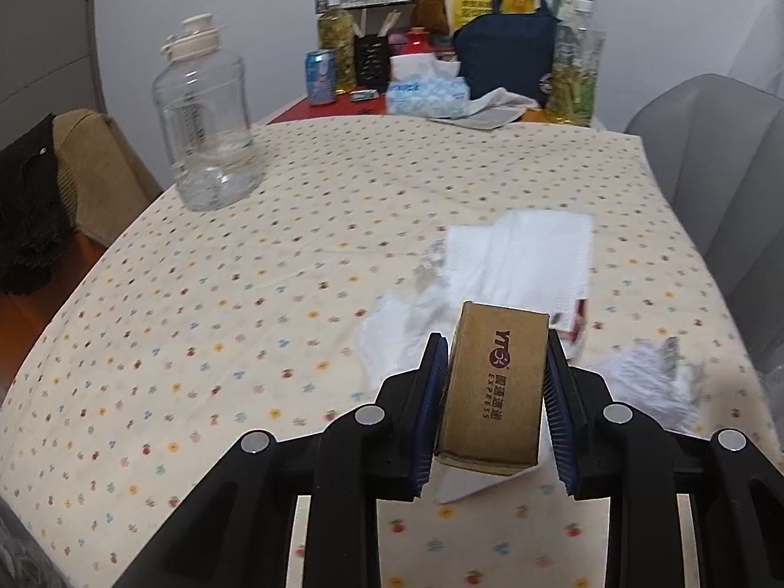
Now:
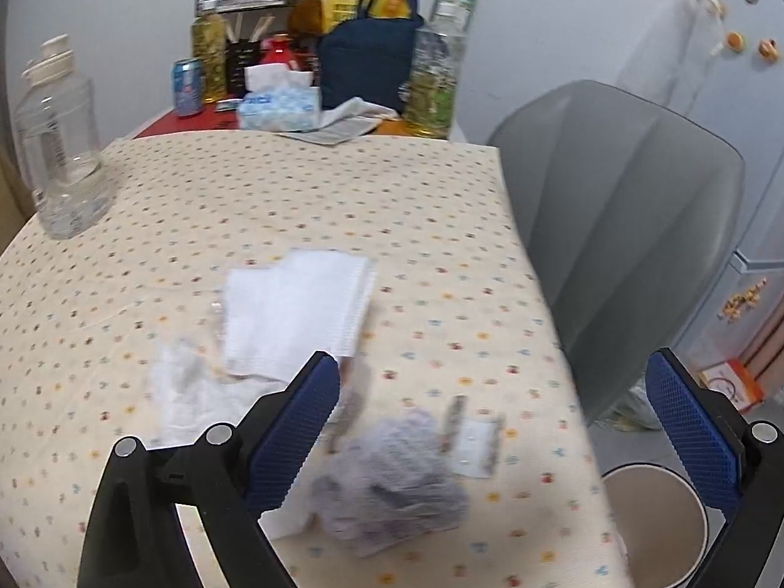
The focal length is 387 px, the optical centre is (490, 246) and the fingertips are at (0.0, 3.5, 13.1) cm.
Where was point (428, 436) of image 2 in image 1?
[656, 364]
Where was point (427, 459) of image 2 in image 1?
[661, 380]
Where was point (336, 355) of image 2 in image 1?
[577, 298]
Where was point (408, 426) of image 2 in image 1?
[637, 355]
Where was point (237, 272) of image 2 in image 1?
[453, 229]
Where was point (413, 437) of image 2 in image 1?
[644, 364]
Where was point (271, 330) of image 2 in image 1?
[502, 280]
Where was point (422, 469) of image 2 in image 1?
[659, 387]
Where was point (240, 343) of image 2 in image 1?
[466, 293]
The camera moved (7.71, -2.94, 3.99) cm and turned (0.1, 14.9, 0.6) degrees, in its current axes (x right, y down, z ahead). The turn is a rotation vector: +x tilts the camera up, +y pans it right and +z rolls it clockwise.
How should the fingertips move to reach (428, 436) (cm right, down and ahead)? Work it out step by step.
Same point in image 1: (656, 364)
Lens distortion: too large to triangulate
Depth by eye ≈ 18.3 cm
Right of the camera ≈ -3.2 cm
Down from the camera ≈ 10.0 cm
Offset = (right, down, depth) - fingertips = (-3.2, 10.0, 18.3) - (0.0, 3.5, 13.1) = (-3.2, 6.5, 5.2) cm
Would the fingertips close on that exact spot? no
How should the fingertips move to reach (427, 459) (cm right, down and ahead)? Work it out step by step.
Same point in image 1: (661, 380)
Lens distortion: too large to triangulate
Depth by eye ≈ 17.2 cm
Right of the camera ≈ -3.2 cm
Down from the camera ≈ 10.8 cm
Offset = (right, down, depth) - fingertips = (-3.2, 10.8, 17.2) - (0.0, 3.5, 13.1) = (-3.2, 7.3, 4.1) cm
Would the fingertips close on that exact spot? no
